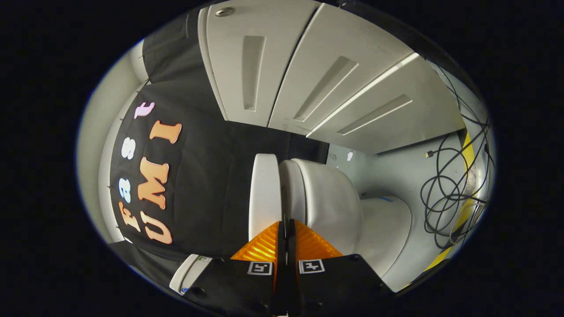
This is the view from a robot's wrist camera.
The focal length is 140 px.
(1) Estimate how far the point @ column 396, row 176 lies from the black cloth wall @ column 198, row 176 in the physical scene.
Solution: roughly 1.012 m
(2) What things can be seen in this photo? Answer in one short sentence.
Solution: Colorful letters on black cloth, pale drawers, a smooth white rounded object, loose dark cable, and a gripper with orange fingers.
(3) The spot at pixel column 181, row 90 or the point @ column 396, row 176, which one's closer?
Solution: the point @ column 396, row 176
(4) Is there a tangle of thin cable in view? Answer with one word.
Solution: Yes
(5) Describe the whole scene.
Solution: A fisheye camera looks past a gripper's orange fingers toward a smooth white rounded object. Colorful letters are attached to black cloth on the left, and a set of pale drawers is at the top. A loose tangle of dark cable lies on the right.
